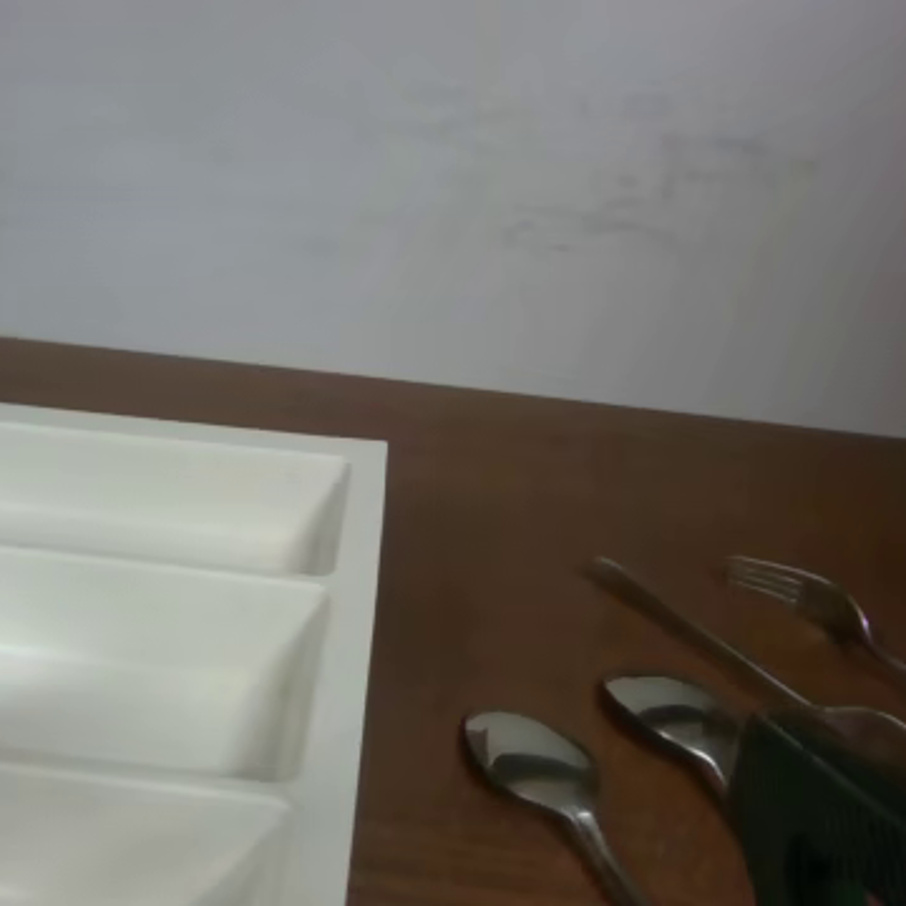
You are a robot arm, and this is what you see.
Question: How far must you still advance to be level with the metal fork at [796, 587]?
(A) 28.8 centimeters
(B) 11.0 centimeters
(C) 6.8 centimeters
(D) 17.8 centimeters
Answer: (A)

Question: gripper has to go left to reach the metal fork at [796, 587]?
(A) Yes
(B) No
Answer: (B)

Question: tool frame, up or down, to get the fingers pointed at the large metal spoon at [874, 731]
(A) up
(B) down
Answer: (B)

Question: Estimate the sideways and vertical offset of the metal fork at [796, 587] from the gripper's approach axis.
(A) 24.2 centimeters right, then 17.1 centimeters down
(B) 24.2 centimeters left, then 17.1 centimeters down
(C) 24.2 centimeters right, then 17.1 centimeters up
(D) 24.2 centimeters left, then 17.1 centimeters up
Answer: (A)

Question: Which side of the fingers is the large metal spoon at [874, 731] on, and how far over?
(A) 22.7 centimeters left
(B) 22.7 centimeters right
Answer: (B)

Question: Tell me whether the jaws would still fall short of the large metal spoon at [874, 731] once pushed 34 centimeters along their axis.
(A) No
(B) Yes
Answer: (A)

